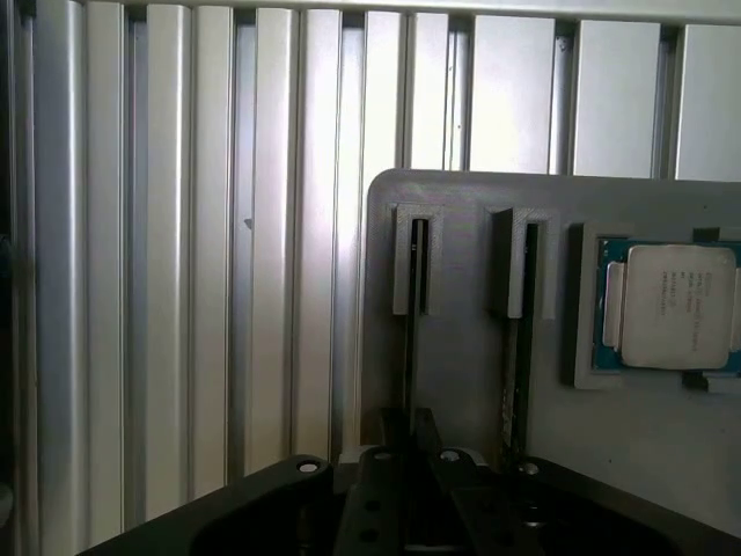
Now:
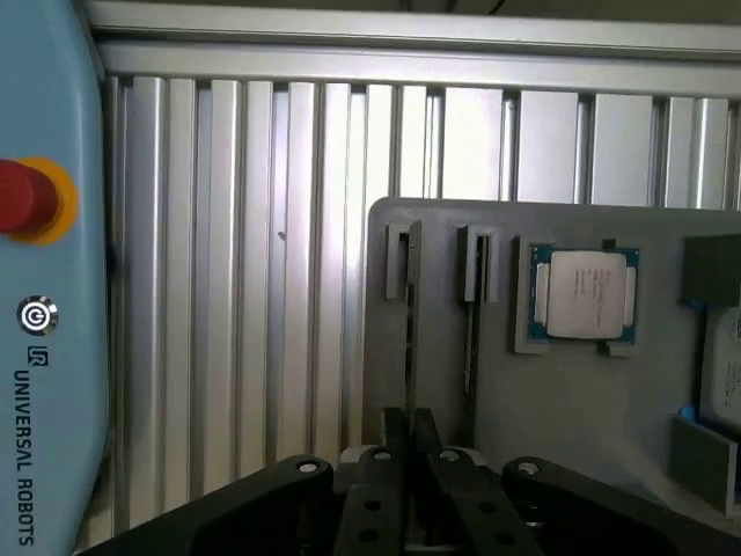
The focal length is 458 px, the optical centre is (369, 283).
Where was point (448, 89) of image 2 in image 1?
[479, 18]
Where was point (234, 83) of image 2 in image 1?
[179, 9]
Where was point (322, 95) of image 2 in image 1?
[302, 27]
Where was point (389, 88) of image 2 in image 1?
[396, 16]
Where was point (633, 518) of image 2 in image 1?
on the gripper
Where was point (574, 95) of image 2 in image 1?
[655, 26]
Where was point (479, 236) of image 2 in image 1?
[530, 224]
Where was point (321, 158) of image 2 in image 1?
[301, 114]
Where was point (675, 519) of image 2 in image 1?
on the gripper
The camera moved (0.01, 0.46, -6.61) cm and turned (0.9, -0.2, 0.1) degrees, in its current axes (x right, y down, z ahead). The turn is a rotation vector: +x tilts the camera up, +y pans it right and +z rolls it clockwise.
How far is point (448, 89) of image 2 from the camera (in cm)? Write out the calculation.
Match in image 1: (479, 18)
Lens distortion: small
Corrected for the turn = (479, 18) rotated by (-0.9, 0.2, -0.1) degrees = (479, 27)
Parallax in y = 27 - 89 = -62 px
Pixels from centre = 27 - 283 = -256 px
Depth = (focal length * move down - pixels from centre * move ahead) / parallax = (458 * 0.46 - (-256) * (-6.61)) / (-62) = (210.68 - 1692.16) / (-62) = -1481.48 / (-62) = 23.9 cm
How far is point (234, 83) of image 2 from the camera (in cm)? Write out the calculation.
Match in image 1: (179, 9)
Lens distortion: small
Corrected for the turn = (179, 9) rotated by (-0.9, 0.2, -0.1) degrees = (182, 19)
Parallax in y = 19 - 83 = -64 px
Pixels from centre = 19 - 283 = -264 px
Depth = (focal length * move down - pixels from centre * move ahead) / parallax = (458 * 0.46 - (-264) * (-6.61)) / (-64) = (210.68 - 1745.04) / (-64) = -1534.36 / (-64) = 24.0 cm
